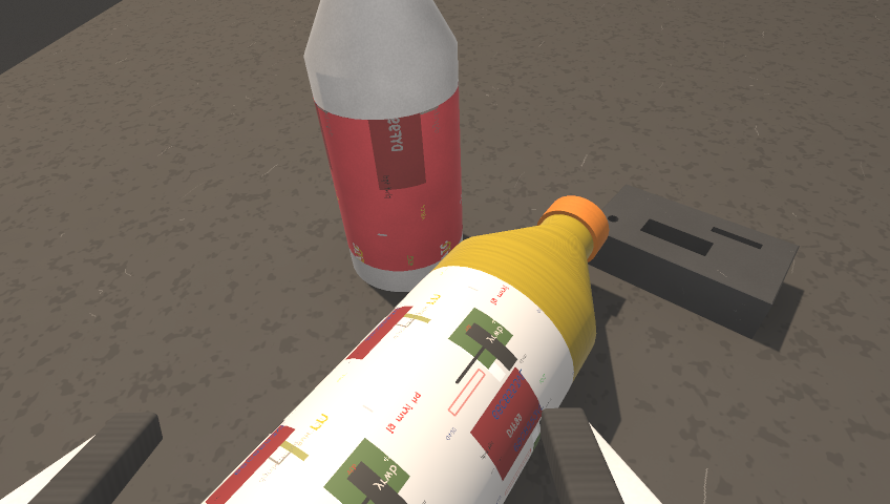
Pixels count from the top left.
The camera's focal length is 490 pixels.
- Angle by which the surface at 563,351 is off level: 60 degrees
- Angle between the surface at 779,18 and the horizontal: 0 degrees
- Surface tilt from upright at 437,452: 56 degrees
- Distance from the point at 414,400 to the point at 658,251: 6 inches
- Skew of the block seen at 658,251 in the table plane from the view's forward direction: 48 degrees
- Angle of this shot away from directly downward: 48 degrees
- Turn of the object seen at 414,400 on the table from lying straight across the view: 55 degrees
